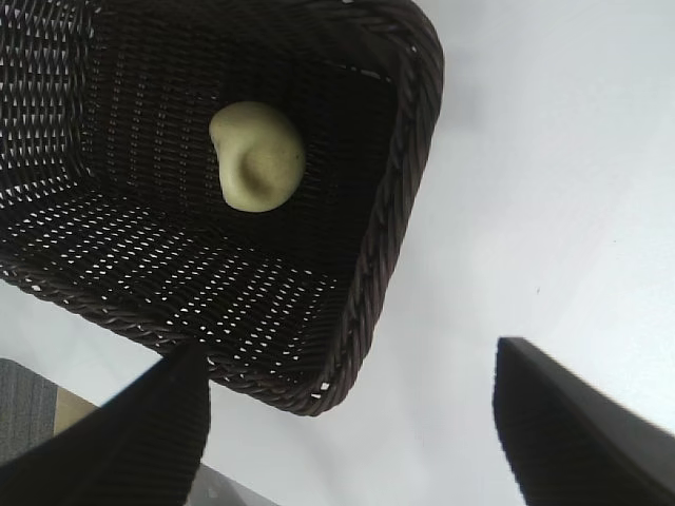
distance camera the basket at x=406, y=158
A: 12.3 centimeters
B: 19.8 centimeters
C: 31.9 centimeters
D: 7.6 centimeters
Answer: B
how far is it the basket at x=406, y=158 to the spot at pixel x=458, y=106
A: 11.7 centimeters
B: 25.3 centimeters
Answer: A
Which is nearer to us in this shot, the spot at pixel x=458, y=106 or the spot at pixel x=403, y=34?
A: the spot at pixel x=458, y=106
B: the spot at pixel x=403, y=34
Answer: B
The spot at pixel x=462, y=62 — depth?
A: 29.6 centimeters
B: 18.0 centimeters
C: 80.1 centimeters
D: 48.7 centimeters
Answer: A
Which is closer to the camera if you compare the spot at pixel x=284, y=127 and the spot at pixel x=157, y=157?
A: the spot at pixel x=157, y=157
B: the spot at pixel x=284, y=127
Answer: B
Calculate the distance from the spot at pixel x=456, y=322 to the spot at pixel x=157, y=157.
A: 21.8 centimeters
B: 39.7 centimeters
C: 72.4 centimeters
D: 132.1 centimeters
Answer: A
